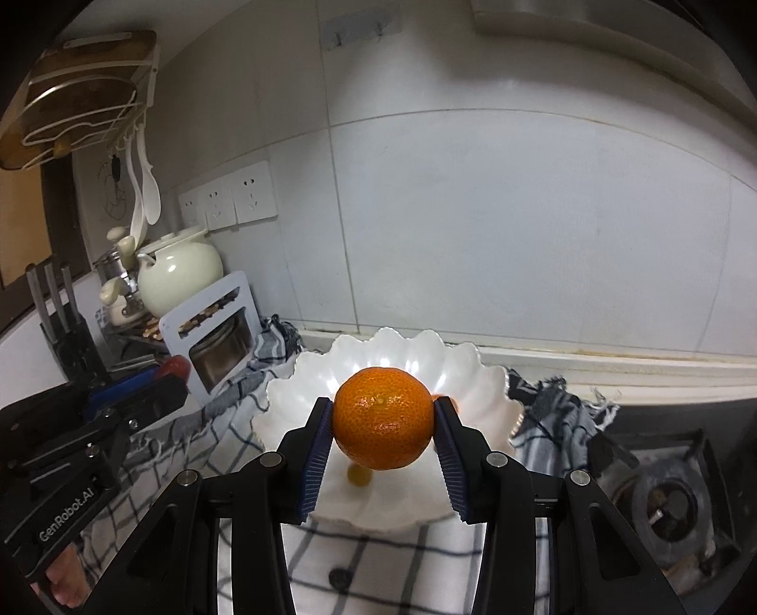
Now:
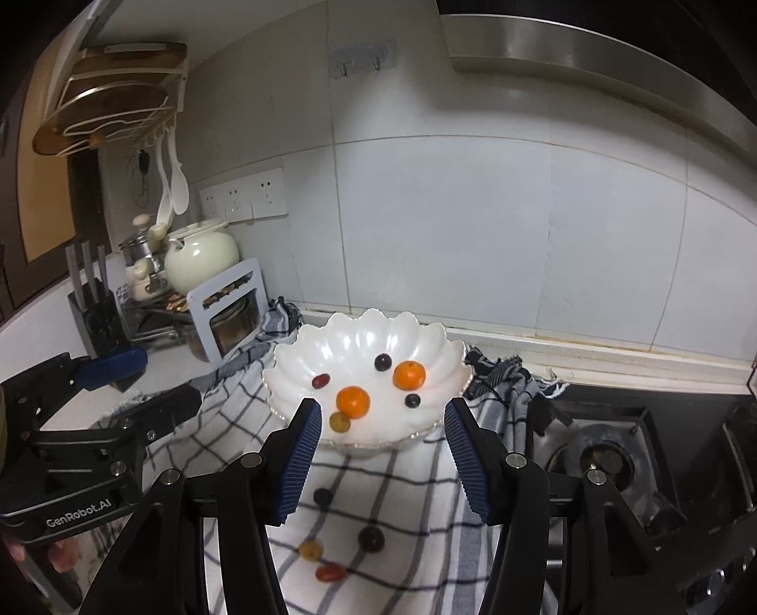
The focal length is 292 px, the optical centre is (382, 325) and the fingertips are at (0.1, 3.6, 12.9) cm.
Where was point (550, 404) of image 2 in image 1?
[612, 443]
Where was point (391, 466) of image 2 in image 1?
[422, 537]
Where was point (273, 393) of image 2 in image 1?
[269, 442]
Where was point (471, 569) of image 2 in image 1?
out of view
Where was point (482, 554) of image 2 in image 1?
out of view
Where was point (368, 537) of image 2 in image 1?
out of view
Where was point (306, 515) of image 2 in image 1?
[321, 600]
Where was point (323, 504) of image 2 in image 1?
[341, 587]
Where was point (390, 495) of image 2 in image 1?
[425, 575]
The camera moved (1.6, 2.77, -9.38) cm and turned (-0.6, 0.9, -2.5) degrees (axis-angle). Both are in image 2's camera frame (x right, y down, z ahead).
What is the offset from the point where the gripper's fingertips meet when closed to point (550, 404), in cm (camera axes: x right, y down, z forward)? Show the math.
Same point in image 1: (612, 443)
Lens distortion: too large to triangulate
Depth by eye ≈ 29.5 cm
Right of the camera ≈ 19.9 cm
Down from the camera ≈ 9.3 cm
From the fingertips = (right, down, depth) - fingertips = (19.9, 9.3, 29.5) - (0.1, 3.6, 12.9) = (19.8, 5.7, 16.6) cm
Between the fingers? no
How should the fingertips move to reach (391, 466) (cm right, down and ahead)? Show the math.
Same point in image 1: (422, 537)
Lens distortion: too large to triangulate
Depth by eye ≈ 31.6 cm
Right of the camera ≈ 1.0 cm
Down from the camera ≈ 16.7 cm
From the fingertips = (right, down, depth) - fingertips = (1.0, 16.7, 31.6) - (0.1, 3.6, 12.9) = (0.9, 13.1, 18.7) cm
Between the fingers? no
